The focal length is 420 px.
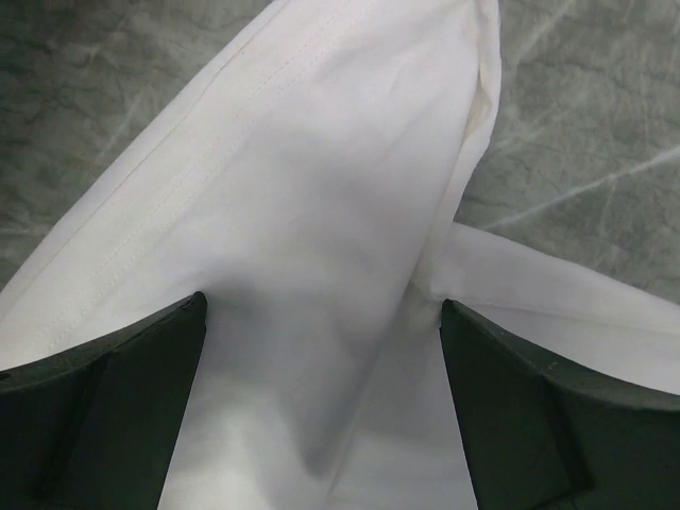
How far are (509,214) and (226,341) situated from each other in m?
0.111

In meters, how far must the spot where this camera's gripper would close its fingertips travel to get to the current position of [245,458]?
0.061

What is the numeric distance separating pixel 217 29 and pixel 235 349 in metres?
0.111

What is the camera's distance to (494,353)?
97 millimetres

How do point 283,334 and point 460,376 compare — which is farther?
point 283,334

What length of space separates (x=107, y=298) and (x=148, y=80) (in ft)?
0.256

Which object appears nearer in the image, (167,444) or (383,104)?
(167,444)

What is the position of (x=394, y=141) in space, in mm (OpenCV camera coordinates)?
(19, -40, 142)

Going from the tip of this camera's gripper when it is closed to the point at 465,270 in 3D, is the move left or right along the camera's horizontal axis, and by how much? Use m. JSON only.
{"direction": "right", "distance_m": 0.051}

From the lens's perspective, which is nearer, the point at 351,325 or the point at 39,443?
the point at 39,443

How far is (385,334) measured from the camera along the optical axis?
15.0 centimetres

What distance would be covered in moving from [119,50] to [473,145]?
12.7 cm

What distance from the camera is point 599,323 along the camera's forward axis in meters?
0.150

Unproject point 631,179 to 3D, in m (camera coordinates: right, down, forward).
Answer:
(0.104, -0.028, 0.146)

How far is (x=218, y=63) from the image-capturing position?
0.142 m

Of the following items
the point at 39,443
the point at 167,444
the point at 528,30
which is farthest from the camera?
the point at 528,30

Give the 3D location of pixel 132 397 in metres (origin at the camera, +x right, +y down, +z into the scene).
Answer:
(-0.049, 0.033, 0.098)

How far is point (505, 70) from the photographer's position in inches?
5.58

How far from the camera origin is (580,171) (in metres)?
0.146

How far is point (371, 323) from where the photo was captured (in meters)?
0.148

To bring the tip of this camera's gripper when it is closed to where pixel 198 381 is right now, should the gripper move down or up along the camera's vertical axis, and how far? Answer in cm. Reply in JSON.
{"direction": "down", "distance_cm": 2.7}

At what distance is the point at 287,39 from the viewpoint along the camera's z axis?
5.50 inches

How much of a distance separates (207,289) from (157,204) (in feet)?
0.113

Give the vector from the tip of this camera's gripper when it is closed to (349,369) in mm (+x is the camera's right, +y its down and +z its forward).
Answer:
(10, 22, 0)

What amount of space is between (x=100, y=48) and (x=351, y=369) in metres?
0.143

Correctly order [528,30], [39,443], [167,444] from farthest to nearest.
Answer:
[528,30] → [167,444] → [39,443]

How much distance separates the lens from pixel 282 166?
14.3 cm
